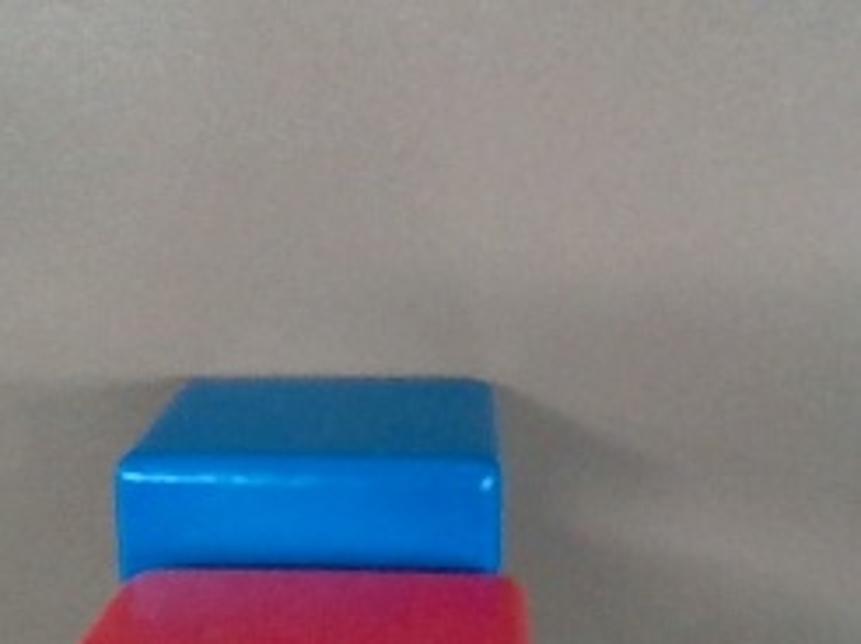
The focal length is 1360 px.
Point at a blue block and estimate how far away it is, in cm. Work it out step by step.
Pixel: (260, 470)
Opposite edges: (116, 478), (498, 474)
Size in the image = sqrt((498 - 116)^2 + (478 - 474)^2) = 382 px
Physical size: about 5.0 cm
Depth = focal length * physical size / size in the image = 1360 * 5.0 / 382 = 17.8 cm
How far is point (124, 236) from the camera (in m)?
0.215
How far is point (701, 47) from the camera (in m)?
0.206
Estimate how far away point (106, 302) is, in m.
0.218
